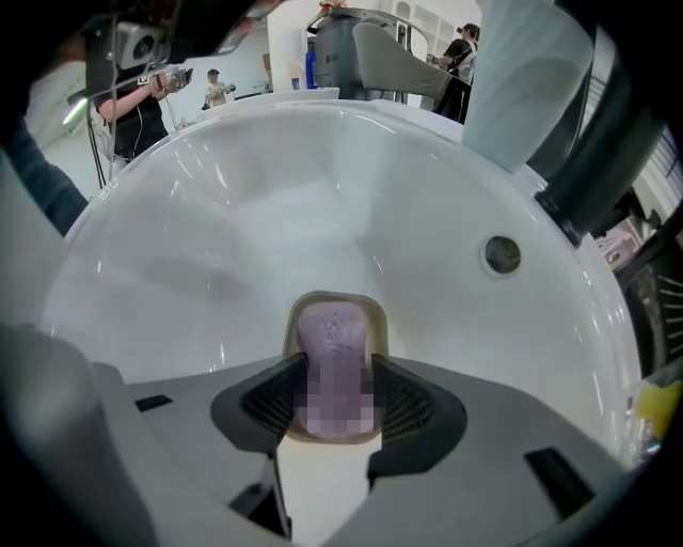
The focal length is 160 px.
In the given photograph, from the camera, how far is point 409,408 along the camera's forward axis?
0.063 m

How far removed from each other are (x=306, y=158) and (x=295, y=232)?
0.108 metres

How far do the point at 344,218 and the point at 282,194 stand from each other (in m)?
0.091

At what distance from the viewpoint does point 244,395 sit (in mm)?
54

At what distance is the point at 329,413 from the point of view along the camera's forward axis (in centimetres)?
9.4

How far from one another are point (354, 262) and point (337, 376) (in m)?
0.106

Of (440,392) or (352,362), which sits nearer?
(440,392)

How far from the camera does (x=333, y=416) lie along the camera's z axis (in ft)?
0.308

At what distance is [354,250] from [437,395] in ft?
0.463

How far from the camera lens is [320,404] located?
96mm

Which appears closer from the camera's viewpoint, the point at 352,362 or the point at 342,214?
the point at 352,362

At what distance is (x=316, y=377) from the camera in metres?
0.101

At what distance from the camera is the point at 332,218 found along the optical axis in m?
0.183

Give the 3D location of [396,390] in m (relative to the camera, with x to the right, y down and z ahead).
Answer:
(0.032, 0.063, 0.075)

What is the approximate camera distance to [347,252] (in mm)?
168

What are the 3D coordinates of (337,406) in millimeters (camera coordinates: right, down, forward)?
(0, 91, 95)

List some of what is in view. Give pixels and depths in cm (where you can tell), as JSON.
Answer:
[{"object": "beige soap dish", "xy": [376, 317]}, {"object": "white sink", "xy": [268, 204], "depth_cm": 19.0}]

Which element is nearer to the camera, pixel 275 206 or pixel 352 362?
pixel 352 362
